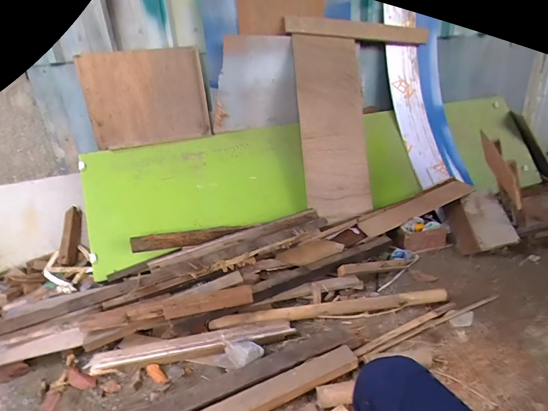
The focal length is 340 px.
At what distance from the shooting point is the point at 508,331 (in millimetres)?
1153

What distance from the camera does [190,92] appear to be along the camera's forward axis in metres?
1.476

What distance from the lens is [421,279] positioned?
1.405 metres

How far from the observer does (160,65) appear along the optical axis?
55.79 inches

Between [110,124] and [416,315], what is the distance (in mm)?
1427

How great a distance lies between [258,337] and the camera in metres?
1.105

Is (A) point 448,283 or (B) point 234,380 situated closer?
(B) point 234,380

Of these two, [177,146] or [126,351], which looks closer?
[126,351]

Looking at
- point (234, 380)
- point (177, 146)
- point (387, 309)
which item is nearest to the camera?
point (234, 380)

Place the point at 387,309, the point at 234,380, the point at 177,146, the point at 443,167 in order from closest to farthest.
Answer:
the point at 234,380, the point at 387,309, the point at 177,146, the point at 443,167

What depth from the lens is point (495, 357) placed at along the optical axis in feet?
3.465

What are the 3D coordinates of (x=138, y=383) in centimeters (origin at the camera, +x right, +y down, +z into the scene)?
(-40.8, 53.7, 103.0)

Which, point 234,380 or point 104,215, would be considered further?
point 104,215

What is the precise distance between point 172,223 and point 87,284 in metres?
0.418

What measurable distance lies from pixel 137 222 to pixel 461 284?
1.376m

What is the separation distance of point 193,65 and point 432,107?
1030 millimetres

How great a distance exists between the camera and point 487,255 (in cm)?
153.9

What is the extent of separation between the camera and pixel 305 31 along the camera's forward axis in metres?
1.275

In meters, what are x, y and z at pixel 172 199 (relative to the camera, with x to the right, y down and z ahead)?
(-0.457, -0.028, 1.541)

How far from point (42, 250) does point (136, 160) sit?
0.621 metres

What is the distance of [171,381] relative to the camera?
3.464 feet

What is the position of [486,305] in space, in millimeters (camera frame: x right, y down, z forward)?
(797, 376, 1284)

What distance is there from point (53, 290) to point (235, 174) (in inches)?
35.11
